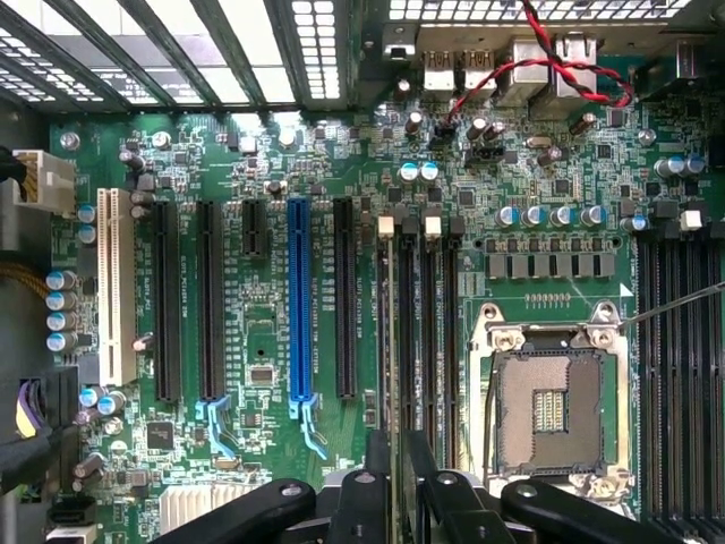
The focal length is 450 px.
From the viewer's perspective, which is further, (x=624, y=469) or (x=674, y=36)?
(x=624, y=469)

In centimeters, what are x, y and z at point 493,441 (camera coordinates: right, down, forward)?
(6.2, 7.7, 20.9)

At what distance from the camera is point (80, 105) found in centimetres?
19.7

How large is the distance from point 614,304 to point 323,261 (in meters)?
0.14

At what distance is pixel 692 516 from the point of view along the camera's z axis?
0.21m

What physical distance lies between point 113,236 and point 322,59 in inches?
4.53

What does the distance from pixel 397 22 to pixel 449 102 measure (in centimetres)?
4.8

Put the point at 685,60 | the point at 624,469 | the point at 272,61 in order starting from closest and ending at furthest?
the point at 272,61 → the point at 685,60 → the point at 624,469

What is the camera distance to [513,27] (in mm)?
174

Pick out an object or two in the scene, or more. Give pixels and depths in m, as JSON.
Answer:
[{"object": "ram", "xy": [391, 340], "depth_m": 0.190}, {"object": "square chip socket", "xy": [552, 408], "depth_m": 0.209}]

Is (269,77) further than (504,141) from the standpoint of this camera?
No

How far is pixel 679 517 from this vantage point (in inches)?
8.20

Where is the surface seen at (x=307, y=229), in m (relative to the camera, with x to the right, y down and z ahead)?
(-0.024, -0.021, 0.201)

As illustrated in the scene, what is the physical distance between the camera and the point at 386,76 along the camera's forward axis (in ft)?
0.68

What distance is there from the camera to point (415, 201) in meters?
0.21

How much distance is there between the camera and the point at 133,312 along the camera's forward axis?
201mm

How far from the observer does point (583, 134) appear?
0.692ft

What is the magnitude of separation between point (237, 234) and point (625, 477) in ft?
0.71
